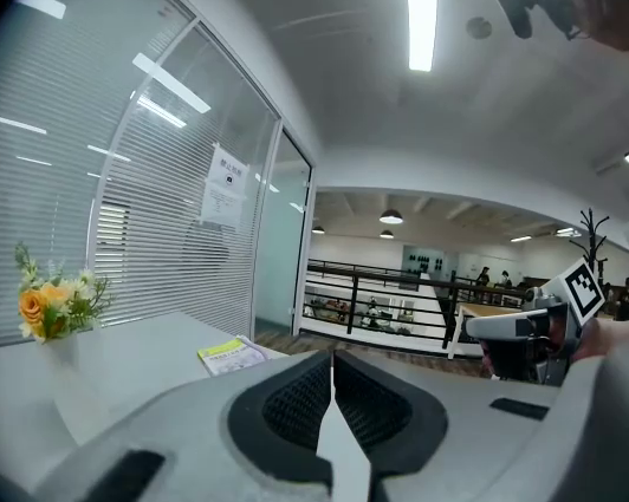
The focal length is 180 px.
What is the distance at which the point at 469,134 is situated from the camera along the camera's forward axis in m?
1.79

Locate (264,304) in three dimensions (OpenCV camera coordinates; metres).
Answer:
(-0.514, 0.535, 1.738)

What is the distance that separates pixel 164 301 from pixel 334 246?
415.5 cm

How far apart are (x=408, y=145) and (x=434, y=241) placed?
111.34 inches

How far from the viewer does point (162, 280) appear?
74.1 cm

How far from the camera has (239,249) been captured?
50.36 inches

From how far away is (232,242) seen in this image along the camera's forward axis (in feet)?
3.96

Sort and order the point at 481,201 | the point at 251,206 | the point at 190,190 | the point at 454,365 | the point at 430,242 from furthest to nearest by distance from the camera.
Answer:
1. the point at 430,242
2. the point at 481,201
3. the point at 454,365
4. the point at 251,206
5. the point at 190,190

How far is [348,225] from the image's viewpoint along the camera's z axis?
459.9 cm

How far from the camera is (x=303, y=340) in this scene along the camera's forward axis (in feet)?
7.05

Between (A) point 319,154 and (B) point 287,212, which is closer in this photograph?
(B) point 287,212

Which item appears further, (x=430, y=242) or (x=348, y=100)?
(x=430, y=242)

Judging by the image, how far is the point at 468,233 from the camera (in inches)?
145.09

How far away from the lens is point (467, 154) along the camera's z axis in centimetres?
181.4

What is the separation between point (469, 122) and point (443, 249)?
303.6cm

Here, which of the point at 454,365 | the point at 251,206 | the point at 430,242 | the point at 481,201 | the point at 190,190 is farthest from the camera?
the point at 430,242

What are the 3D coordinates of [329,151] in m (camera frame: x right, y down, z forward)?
(0.206, -1.508, 2.525)

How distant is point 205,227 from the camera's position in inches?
38.47

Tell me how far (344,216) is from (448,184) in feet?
9.50

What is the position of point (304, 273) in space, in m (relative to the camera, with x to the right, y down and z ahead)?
(-0.140, 0.306, 2.420)

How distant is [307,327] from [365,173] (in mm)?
2351

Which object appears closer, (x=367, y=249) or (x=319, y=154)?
(x=319, y=154)

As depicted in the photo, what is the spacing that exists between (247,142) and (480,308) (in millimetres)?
2812
